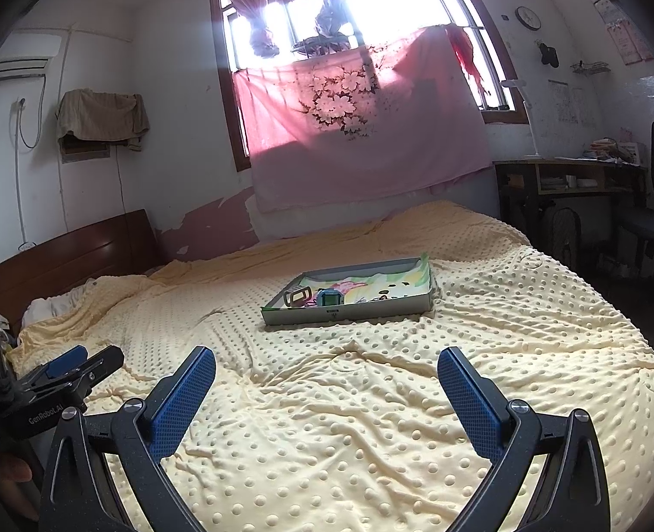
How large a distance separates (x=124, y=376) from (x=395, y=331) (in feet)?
1.767

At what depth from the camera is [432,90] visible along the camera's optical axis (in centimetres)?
109.9

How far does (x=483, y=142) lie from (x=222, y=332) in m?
1.428

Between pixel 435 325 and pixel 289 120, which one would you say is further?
pixel 289 120

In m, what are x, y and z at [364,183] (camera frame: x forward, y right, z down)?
(1.342, 0.200, -0.433)

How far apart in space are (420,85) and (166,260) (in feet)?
6.836

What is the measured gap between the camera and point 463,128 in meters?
1.112

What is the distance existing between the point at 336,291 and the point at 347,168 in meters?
0.987

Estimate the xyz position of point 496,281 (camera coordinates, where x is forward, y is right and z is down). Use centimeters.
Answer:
(43.0, 32.4, 2.7)

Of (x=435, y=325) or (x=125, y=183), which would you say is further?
(x=125, y=183)

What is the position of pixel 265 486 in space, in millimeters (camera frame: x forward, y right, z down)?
(167, -53, 193)

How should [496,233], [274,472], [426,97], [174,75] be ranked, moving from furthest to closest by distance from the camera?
1. [174,75]
2. [426,97]
3. [496,233]
4. [274,472]

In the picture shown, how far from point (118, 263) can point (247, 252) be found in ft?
3.015

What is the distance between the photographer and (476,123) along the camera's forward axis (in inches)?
42.58

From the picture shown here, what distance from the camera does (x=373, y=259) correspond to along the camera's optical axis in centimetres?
98.0

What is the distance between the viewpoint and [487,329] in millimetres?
350

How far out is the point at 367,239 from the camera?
1.252 m

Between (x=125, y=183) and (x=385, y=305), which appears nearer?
(x=385, y=305)

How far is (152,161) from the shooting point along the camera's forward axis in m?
1.555

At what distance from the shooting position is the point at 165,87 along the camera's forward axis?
1.350 metres

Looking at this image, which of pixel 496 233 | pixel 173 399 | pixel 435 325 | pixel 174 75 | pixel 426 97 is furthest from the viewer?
pixel 174 75

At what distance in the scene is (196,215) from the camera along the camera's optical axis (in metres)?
1.640

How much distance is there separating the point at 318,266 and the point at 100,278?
1.065 m
